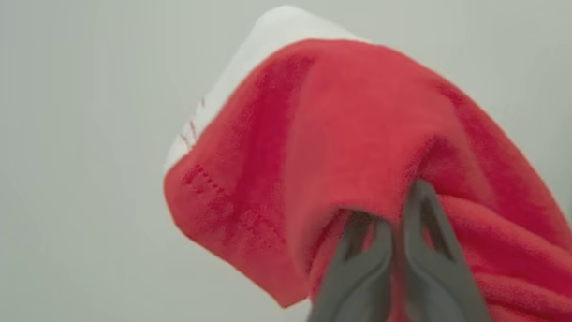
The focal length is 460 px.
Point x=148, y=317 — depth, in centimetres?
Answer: 37.3 centimetres
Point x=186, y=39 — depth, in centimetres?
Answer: 31.7 centimetres
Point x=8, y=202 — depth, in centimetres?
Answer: 32.1 centimetres
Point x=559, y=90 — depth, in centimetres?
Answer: 42.8 centimetres
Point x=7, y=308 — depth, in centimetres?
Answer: 34.1 centimetres
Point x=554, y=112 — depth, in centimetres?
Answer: 43.6 centimetres
